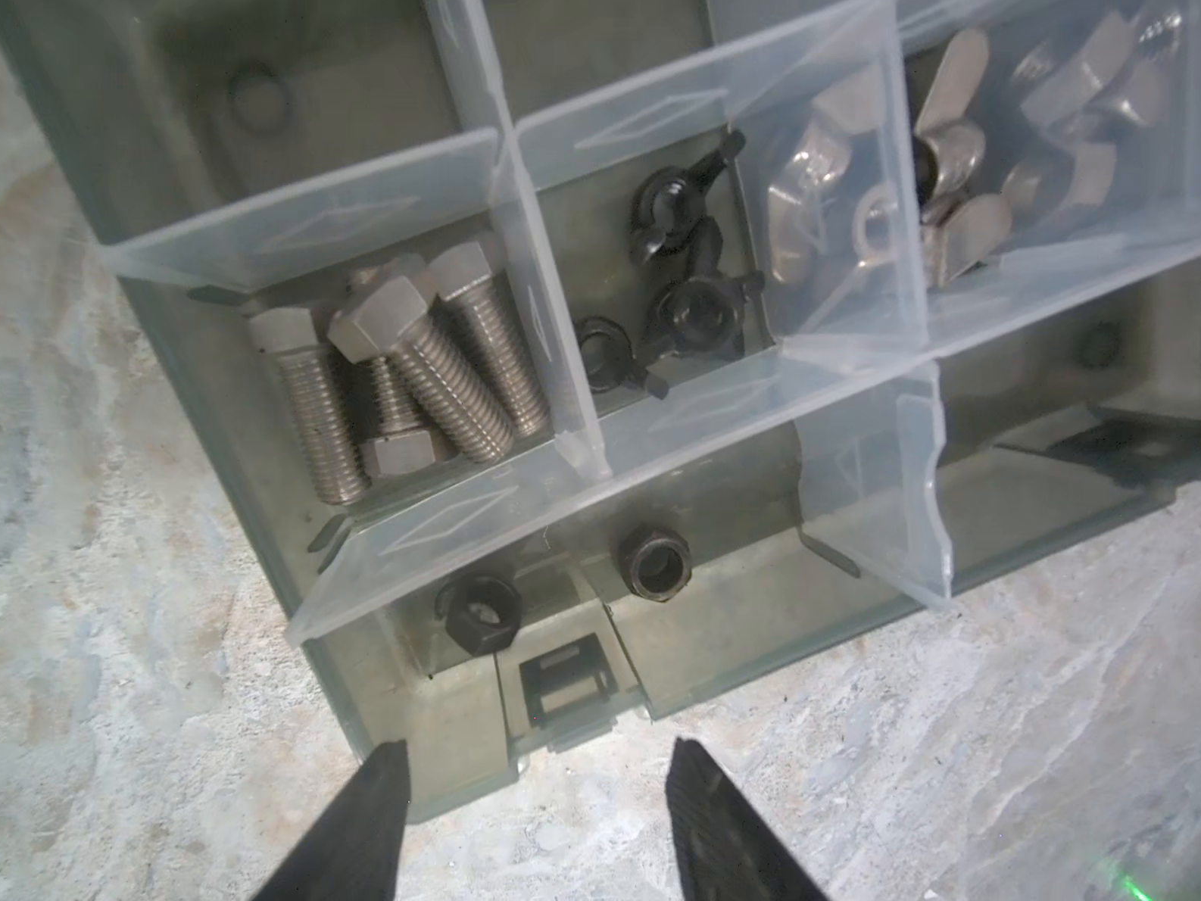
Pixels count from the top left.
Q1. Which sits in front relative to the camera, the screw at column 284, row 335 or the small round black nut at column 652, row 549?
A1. the screw

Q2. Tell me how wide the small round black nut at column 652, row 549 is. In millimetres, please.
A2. 23 millimetres

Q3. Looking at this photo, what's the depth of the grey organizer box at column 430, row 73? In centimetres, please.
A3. 13.3 centimetres

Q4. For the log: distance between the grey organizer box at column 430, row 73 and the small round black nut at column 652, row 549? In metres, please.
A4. 0.141 metres

